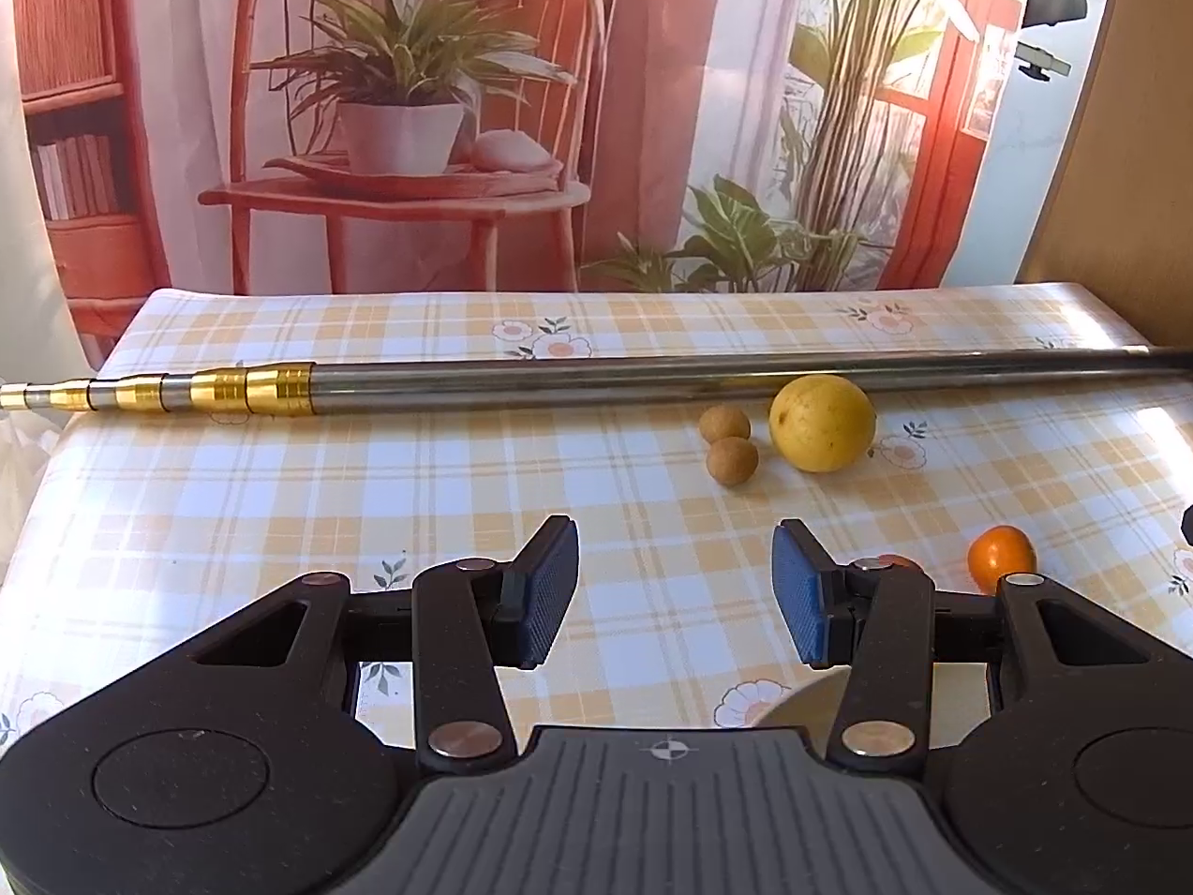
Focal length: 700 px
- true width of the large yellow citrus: 2 inches
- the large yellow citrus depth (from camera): 14 inches
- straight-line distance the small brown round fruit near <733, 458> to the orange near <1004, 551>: 6 inches
